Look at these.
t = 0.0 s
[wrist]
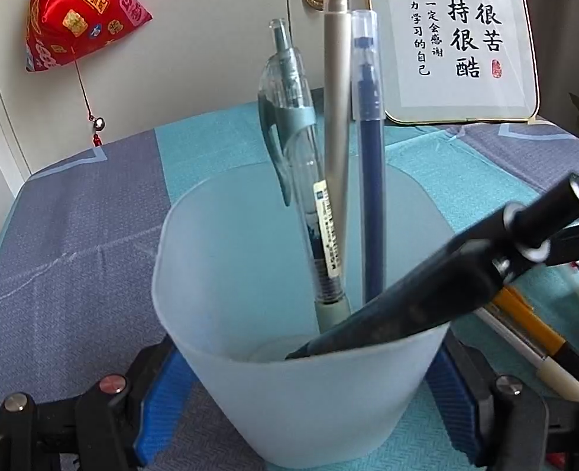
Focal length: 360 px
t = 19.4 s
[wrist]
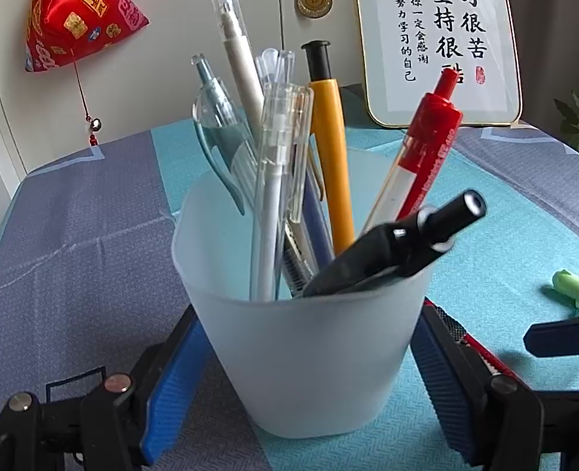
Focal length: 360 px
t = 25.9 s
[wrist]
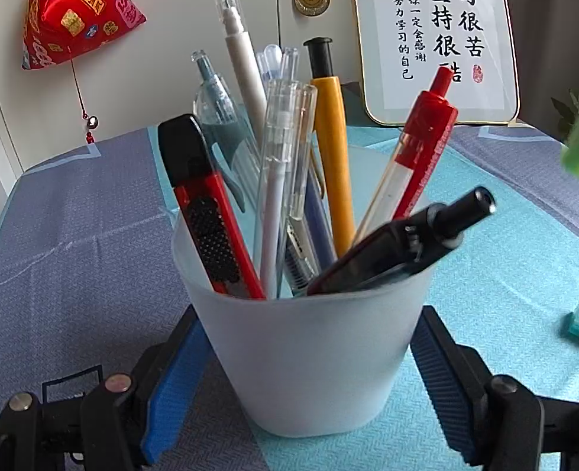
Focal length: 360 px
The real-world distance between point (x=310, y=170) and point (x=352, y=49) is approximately 0.621 m.
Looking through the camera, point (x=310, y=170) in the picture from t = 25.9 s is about 0.113 m away.
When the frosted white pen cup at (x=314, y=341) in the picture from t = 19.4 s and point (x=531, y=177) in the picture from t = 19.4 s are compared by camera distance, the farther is point (x=531, y=177) in the picture from t = 19.4 s.
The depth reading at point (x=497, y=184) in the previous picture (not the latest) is 0.261 m.
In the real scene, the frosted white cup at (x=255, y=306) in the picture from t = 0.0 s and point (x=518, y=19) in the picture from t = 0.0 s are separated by 0.398 m, point to point.
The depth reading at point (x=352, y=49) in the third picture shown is 0.624 m.
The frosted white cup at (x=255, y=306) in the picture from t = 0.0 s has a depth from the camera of 0.137 m.
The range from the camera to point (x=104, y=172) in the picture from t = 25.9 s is 0.315 m.
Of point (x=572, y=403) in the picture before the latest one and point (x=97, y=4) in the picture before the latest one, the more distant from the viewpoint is point (x=97, y=4) in the picture before the latest one.
